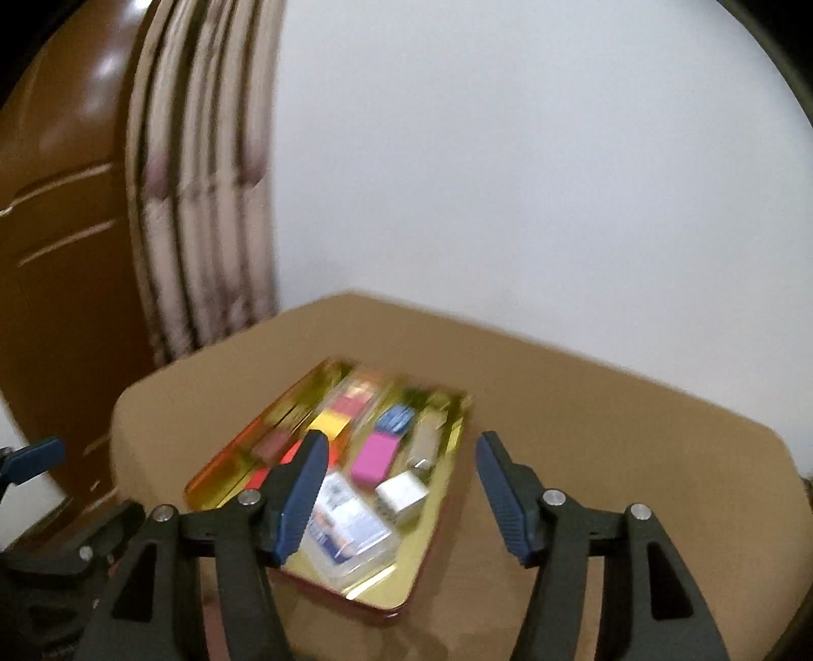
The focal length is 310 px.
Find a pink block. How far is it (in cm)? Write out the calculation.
Position in the image: (374, 462)
Opposite edges: (359, 452), (390, 468)
Size in the image = √((390 - 359)² + (468 - 452)²) = 35 px
True size ≈ 3.3 cm
Distance from the camera = focal length · true size / size in the image = 310 · 3.3 / 35 = 29.2 cm
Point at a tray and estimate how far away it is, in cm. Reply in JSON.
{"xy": [382, 593], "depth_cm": 17.9}
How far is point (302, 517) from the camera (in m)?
0.08
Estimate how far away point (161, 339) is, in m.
0.66
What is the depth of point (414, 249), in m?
0.63
